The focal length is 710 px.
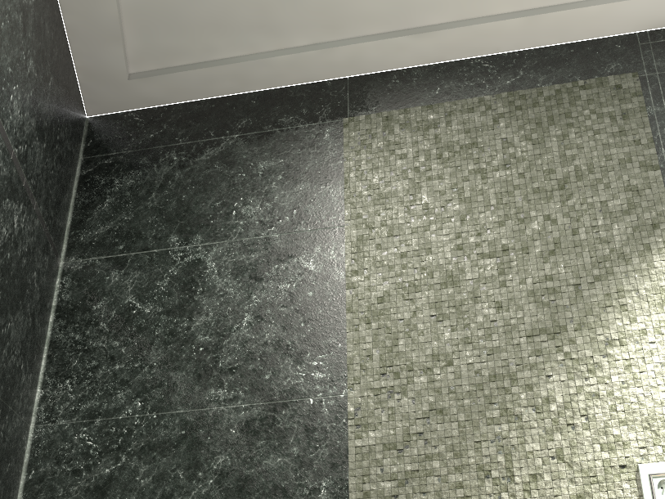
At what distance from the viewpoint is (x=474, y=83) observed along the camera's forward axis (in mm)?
2475

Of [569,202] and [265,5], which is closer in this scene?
[569,202]

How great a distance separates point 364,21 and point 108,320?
1.32m

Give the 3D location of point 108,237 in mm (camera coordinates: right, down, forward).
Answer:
(-776, -44, 2681)

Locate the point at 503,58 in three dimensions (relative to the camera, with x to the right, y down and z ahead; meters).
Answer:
(0.61, -0.68, 2.48)

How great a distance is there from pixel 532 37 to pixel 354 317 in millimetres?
1152

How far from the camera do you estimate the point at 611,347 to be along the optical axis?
6.49ft

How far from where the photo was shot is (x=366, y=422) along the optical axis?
213 cm

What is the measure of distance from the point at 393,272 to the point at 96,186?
47.4 inches

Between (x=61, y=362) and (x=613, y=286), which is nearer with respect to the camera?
(x=613, y=286)

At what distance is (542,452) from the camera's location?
193 centimetres

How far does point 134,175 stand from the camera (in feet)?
9.06

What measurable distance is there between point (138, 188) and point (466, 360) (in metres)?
1.37

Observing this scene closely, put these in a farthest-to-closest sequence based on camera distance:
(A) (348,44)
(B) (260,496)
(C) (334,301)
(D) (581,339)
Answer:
(A) (348,44) → (C) (334,301) → (B) (260,496) → (D) (581,339)

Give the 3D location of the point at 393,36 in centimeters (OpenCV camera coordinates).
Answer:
(21, -74, 245)

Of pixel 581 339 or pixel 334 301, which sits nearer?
pixel 581 339

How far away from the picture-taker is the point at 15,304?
2.18 meters

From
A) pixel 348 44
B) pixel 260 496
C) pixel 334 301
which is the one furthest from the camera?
pixel 348 44

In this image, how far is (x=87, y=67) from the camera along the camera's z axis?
2662 mm

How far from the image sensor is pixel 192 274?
2.51 metres

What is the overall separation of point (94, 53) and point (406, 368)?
1516 millimetres

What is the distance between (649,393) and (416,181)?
1.00 metres

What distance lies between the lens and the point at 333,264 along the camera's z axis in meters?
2.36
